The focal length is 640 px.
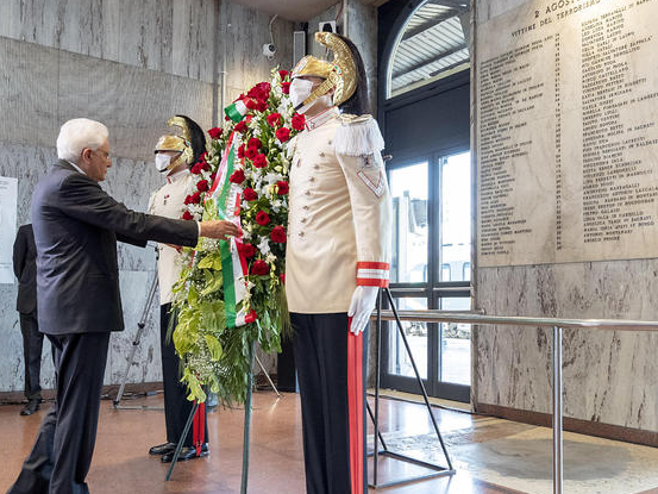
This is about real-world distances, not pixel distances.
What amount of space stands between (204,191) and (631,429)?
3.26 meters

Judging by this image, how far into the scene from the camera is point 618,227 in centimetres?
449

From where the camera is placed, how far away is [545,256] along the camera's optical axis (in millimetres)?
4945

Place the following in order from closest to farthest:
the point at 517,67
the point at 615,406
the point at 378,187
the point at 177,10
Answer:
the point at 378,187, the point at 615,406, the point at 517,67, the point at 177,10

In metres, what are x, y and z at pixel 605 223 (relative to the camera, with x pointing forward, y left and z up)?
(4.57, -1.92, 0.17)

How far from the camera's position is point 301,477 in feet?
11.0

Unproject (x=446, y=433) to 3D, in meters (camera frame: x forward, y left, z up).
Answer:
(4.61, -0.84, -1.34)

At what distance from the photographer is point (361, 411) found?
238 centimetres

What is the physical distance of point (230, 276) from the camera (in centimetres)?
265

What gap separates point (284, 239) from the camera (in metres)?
2.62

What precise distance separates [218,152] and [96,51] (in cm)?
414

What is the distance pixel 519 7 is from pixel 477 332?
8.79 ft

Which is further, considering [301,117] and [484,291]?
[484,291]

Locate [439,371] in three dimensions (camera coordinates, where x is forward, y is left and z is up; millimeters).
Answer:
(6444, -1101, -1246)

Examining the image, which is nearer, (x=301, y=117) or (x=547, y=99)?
(x=301, y=117)

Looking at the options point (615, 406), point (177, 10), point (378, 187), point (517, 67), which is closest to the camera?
point (378, 187)

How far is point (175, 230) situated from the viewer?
2.66 metres

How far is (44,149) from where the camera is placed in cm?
621

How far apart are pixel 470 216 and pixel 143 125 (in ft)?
11.8

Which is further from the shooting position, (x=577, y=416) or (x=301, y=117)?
(x=577, y=416)

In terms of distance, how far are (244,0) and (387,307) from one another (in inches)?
155

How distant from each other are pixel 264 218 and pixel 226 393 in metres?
0.77

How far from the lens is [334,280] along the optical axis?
2353mm
